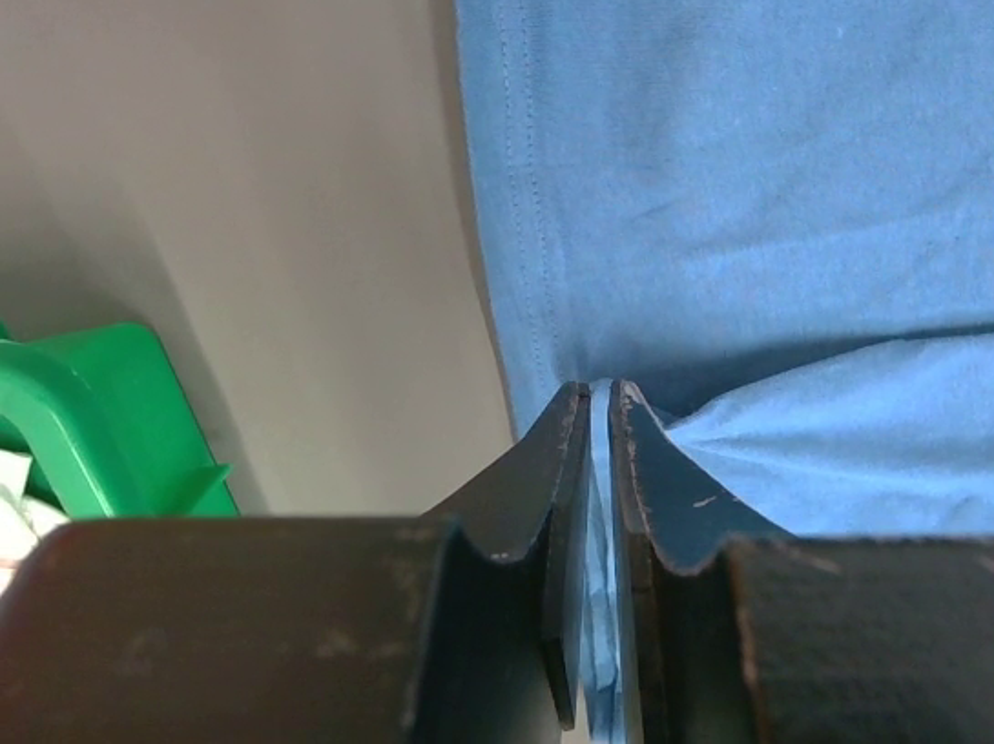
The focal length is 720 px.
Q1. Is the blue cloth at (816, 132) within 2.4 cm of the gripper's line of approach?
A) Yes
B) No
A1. B

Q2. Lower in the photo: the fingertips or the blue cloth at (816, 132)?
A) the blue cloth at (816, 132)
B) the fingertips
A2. B

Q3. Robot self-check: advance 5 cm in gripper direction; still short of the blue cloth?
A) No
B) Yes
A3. B

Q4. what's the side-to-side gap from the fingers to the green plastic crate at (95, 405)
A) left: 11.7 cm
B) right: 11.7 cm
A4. A

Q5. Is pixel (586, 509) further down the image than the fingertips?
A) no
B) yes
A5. B

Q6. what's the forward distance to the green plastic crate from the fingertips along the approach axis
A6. 0.5 cm

